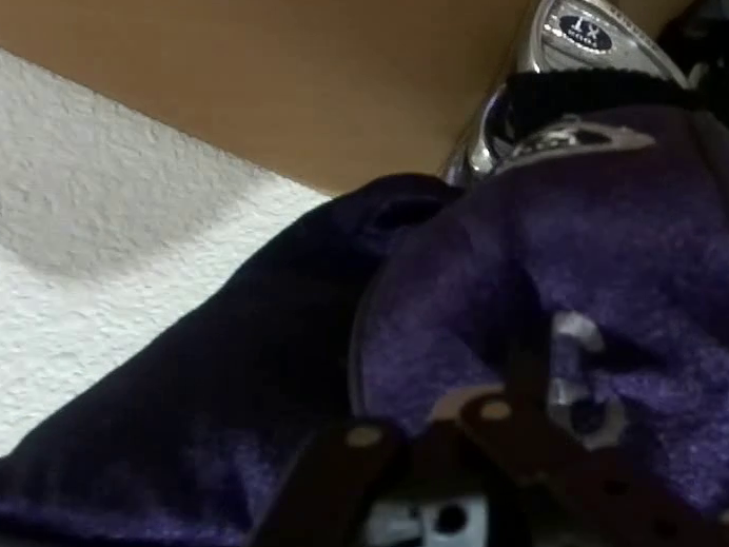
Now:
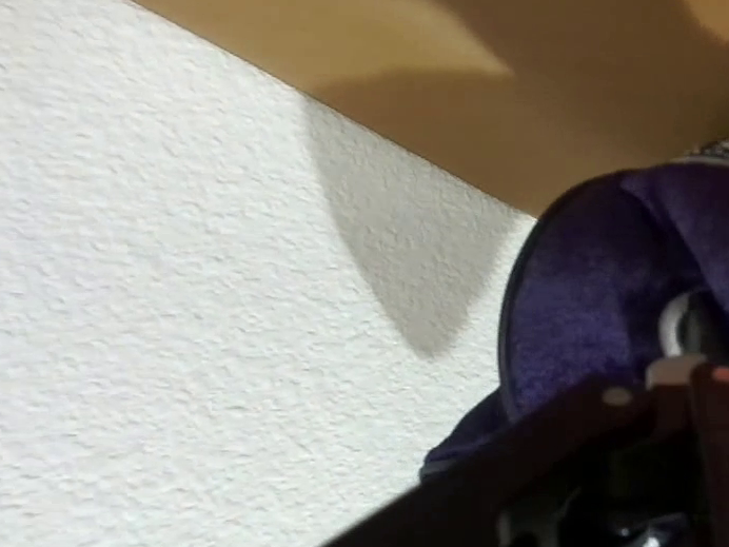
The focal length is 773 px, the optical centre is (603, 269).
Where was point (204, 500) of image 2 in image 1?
out of view
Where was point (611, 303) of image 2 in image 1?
moved
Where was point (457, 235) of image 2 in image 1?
[132, 191]
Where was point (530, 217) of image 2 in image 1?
[248, 165]
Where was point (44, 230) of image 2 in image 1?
out of view
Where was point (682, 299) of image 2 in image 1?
moved
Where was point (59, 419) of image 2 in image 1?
out of view
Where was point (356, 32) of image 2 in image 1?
out of view
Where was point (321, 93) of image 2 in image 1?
out of view
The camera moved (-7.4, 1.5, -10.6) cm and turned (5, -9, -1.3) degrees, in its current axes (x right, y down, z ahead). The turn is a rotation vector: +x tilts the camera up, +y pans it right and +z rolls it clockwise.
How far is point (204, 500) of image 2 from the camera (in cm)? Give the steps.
Match in image 1: out of view, so can't triangulate
Depth by eye ≈ 40.2 cm
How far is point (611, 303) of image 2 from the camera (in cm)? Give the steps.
Match in image 1: it moved, so can't triangulate
Depth by eye ≈ 16.5 cm
